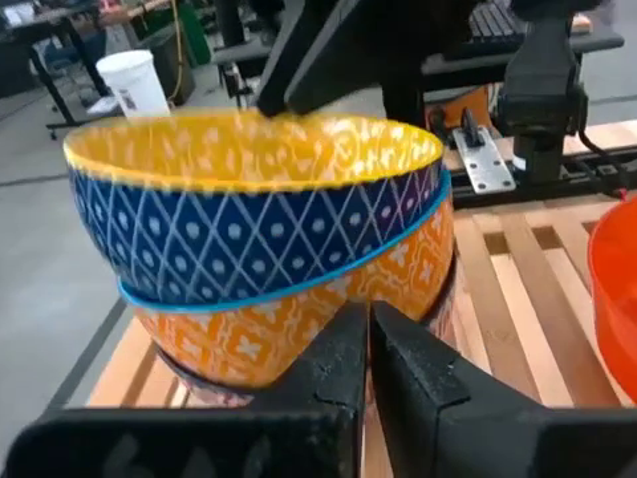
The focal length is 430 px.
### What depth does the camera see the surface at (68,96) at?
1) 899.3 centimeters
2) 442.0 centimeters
2) 442.0 centimeters

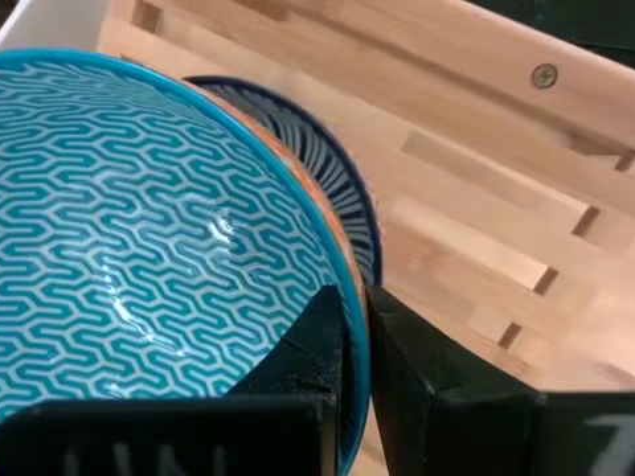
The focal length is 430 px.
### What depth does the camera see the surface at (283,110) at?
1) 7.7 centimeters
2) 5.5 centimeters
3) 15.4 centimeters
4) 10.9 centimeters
3) 15.4 centimeters

